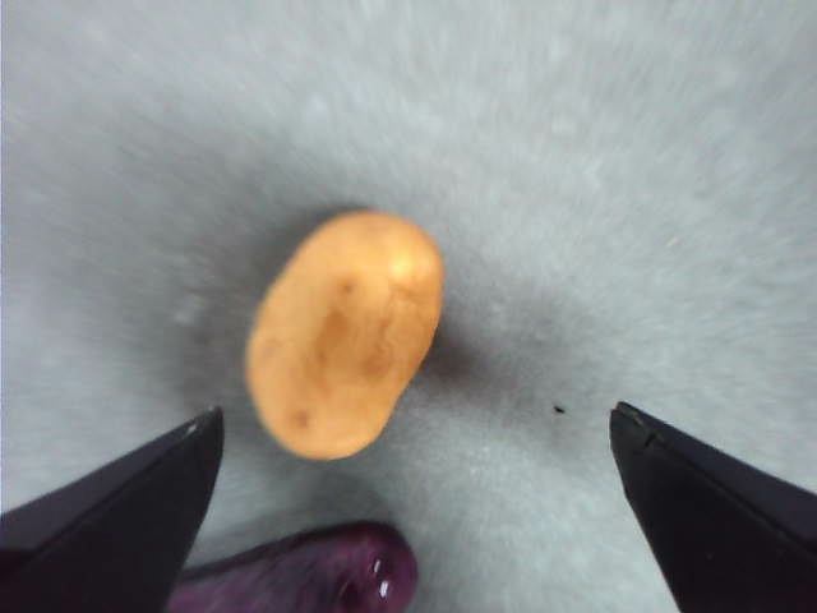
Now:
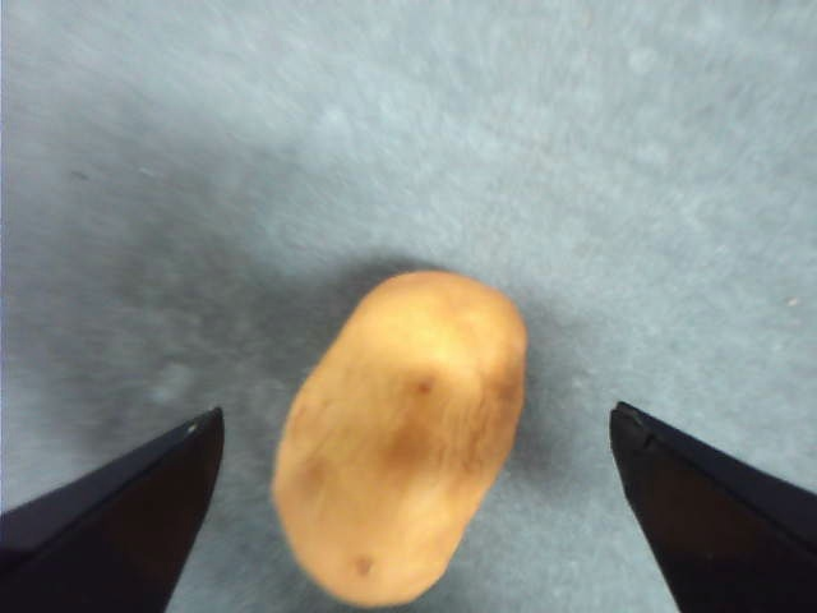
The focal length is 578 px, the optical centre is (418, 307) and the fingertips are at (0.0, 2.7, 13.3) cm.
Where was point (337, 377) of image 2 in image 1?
[288, 283]
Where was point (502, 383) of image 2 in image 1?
[409, 289]
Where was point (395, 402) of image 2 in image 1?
[325, 298]
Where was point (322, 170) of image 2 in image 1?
[308, 146]
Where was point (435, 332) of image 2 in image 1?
[358, 249]
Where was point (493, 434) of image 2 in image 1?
[400, 325]
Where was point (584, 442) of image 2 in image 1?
[498, 355]
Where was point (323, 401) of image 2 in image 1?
[277, 301]
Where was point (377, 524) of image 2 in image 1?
[310, 386]
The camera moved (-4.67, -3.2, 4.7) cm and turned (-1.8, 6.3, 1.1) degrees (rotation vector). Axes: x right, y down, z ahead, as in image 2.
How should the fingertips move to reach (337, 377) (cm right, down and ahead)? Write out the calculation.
Match in image 1: (288, 283)
Lens distortion: small
Corrected for the turn = (288, 283) rotated by (1.8, -6.3, -1.1) degrees = (218, 267)
Parallax in x = 218 - 337 = -119 px
Pixels from centre = 218 - 418 = -200 px
Depth = (focal length * move right - pixels from centre * move ahead) / parallax = (578 * (-4.67) - (-200) * 4.7) / (-119) = (-2699.26 - (-940)) / (-119) = -1759.26 / (-119) = 14.8 cm
Right of the camera = (x - centre x) * depth / focal length = (337 - 418) * 14.8 / 578 = -2.1 cm
Down from the camera = (y - centre y) * depth / focal length = (377 - 307) * 14.8 / 578 = 1.8 cm
Offset = (right, down, depth) - fingertips = (-2.1, 1.8, 14.8) - (0.0, 2.7, 13.3) = (-2.1, -0.9, 1.5) cm
If I closed now, would that point be between the fingertips? no
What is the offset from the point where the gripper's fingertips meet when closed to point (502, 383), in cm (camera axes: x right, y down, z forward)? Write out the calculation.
Match in image 1: (409, 289)
Lens distortion: small
Corrected for the turn = (409, 289) rotated by (1.8, -6.3, -1.1) degrees = (344, 271)
Parallax in x = 344 - 502 = -158 px
Pixels from centre = 344 - 418 = -74 px
Depth = (focal length * move right - pixels from centre * move ahead) / parallax = (578 * (-4.67) - (-74) * 4.7) / (-158) = (-2699.26 - (-347.8)) / (-158) = -2351.46 / (-158) = 14.9 cm
Right of the camera = (x - centre x) * depth / focal length = (502 - 418) * 14.9 / 578 = 2.2 cm
Down from the camera = (y - centre y) * depth / focal length = (383 - 307) * 14.9 / 578 = 2.0 cm
Offset = (right, down, depth) - fingertips = (2.2, 2.0, 14.9) - (0.0, 2.7, 13.3) = (2.2, -0.7, 1.6) cm
If I closed now, would that point be between the fingertips? no
